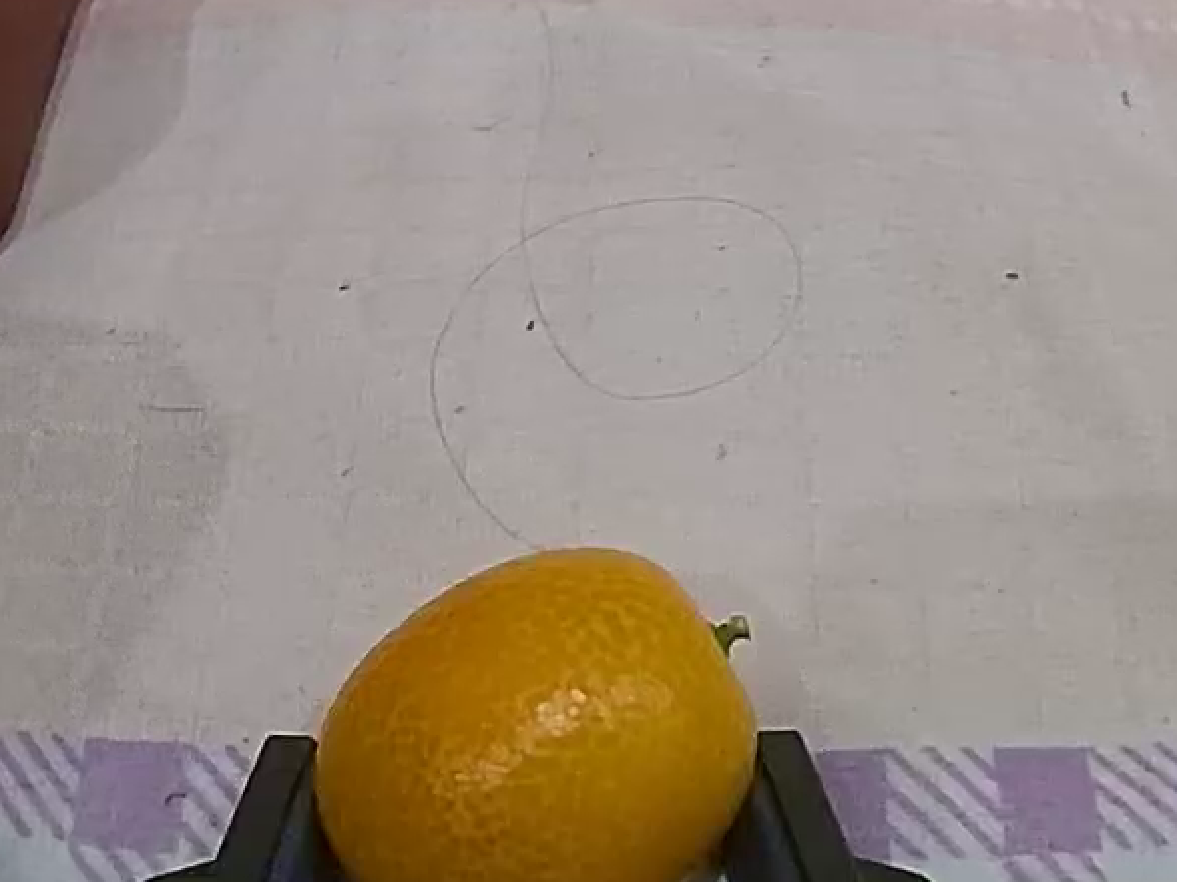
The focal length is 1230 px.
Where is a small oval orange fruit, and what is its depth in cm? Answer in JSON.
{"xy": [540, 745], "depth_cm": 9.8}
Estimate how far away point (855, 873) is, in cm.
9.2
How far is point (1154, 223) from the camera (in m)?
0.163
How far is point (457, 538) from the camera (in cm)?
14.2
